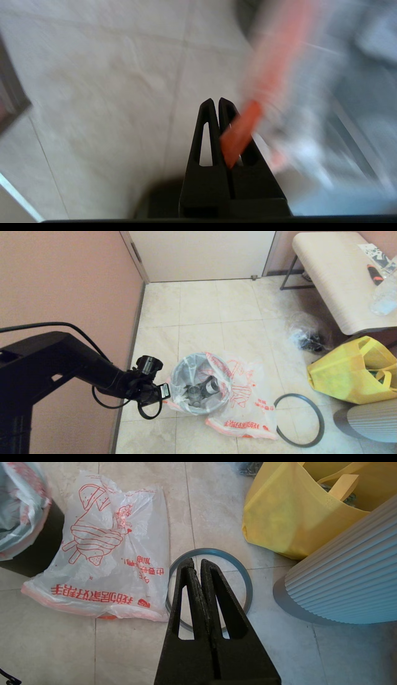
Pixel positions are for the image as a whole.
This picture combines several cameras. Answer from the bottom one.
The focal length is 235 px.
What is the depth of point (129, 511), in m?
0.691
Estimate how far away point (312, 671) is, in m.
0.627
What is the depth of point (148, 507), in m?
0.696
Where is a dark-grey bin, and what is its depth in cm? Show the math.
Pixel: (38, 553)
Endpoints: (12, 571), (64, 521)
Apparent size = √((64 − 12)² + (571 − 521)²) = 72 px
Real size ≈ 17.8 cm
Distance = focal length × real size / apparent size = 235 × 17.8 / 72 = 58.1 cm
